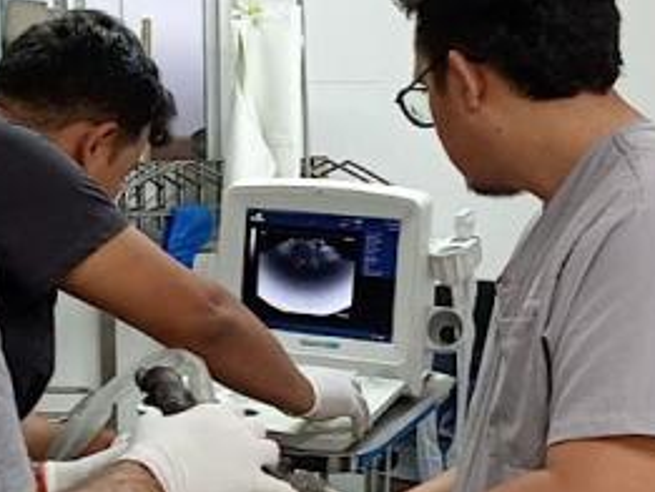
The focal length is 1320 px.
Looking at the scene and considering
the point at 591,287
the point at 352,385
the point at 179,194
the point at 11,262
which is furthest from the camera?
the point at 179,194

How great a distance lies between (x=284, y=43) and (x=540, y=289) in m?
2.32

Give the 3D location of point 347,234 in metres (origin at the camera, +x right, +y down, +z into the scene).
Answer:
(0.04, -0.02, 2.62)

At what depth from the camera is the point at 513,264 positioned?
145cm

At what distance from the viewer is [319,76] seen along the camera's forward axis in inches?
153

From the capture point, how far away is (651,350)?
1.16 m

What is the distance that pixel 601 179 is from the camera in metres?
1.30

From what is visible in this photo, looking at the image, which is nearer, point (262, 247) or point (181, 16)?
point (262, 247)

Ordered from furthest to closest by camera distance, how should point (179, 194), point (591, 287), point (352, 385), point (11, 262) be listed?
point (179, 194) > point (352, 385) > point (11, 262) > point (591, 287)

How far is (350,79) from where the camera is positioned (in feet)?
12.8

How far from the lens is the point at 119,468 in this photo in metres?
0.99

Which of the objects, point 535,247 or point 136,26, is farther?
point 136,26

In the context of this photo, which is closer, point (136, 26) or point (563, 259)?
point (563, 259)

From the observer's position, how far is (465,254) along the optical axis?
8.52 ft

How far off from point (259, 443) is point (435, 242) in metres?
1.68

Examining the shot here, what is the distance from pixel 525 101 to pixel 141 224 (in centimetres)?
245

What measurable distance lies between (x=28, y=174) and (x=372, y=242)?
1159 mm

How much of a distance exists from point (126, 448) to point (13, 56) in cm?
82

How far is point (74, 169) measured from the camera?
157 centimetres

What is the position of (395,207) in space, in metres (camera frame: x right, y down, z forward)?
(0.13, -0.07, 2.56)

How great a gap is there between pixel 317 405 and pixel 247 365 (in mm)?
367

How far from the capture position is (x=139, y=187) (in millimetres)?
3709

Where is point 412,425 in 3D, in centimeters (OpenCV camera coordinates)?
(16, 34, 252)
